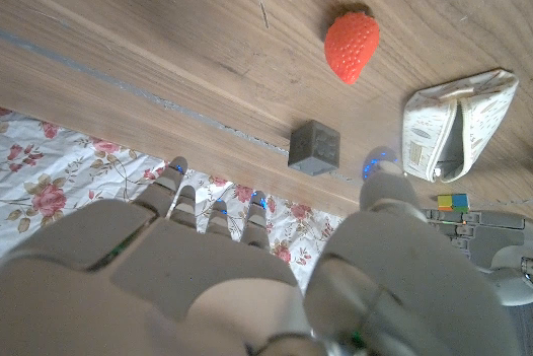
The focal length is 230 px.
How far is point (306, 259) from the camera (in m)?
0.696
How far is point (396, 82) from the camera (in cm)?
23.6
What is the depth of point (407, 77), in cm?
22.8
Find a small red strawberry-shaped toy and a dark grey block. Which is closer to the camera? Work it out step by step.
Small red strawberry-shaped toy: pixel (352, 46), depth ≈ 16.8 cm
Dark grey block: pixel (314, 147), depth ≈ 31.1 cm
Compare the depths: 16.8 < 31.1
Closer to the camera: small red strawberry-shaped toy
